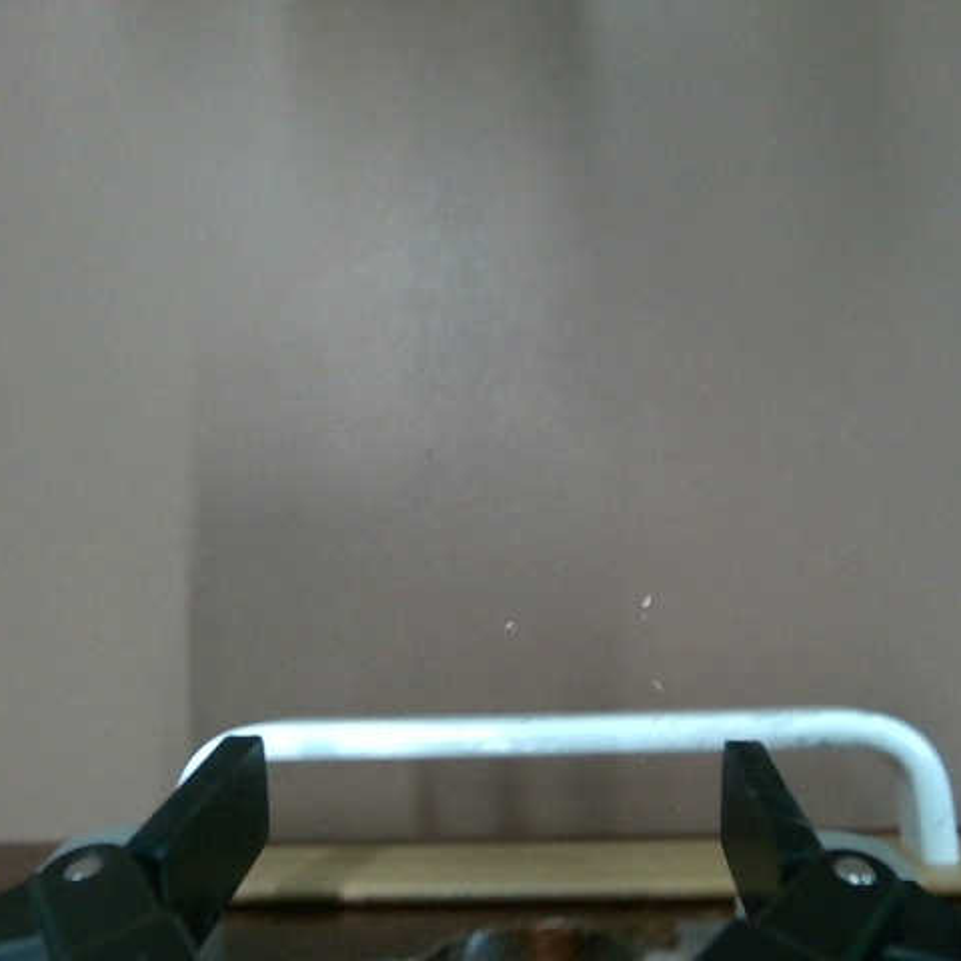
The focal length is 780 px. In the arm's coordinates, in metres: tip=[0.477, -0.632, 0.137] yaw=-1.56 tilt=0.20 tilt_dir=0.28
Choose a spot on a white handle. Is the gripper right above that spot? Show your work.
White handle: at (681, 731)
Where the gripper would land: (538, 683)
Error right in the image ≈ 0.051 m
Error up in the image ≈ -0.011 m
Image right, in the arm's axes = (cos(yaw), sin(yaw)) = (cos(-1.56), sin(-1.56)) = (0.011, -1.000)
Image up, in the arm's axes = (-sin(yaw), cos(yaw)) = (1.000, 0.011)
Move = error right × image right + error up × image up = 0.051 × (0.011, -1.000) + (-0.011) × (1.000, 0.011) = (-0.010, -0.051) m
New position = tip + move = (0.477, -0.632) + (-0.010, -0.051) = (0.467, -0.683) m
Distance to move = √((-0.010)² + (-0.051)²) = 0.052 m
Lined up (within 0.02 m)? 0.052 ≥ 0.02, so no
